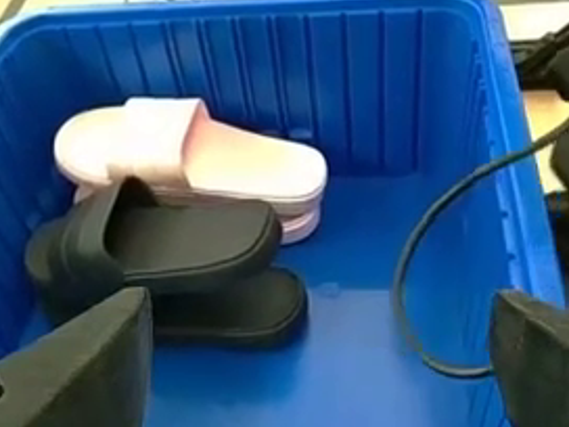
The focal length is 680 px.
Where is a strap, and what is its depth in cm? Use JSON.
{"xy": [155, 126], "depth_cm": 61.2}
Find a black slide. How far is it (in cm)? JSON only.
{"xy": [193, 252], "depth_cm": 53.1}
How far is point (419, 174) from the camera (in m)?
0.676
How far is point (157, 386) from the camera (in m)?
0.565
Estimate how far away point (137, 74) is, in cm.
64.9
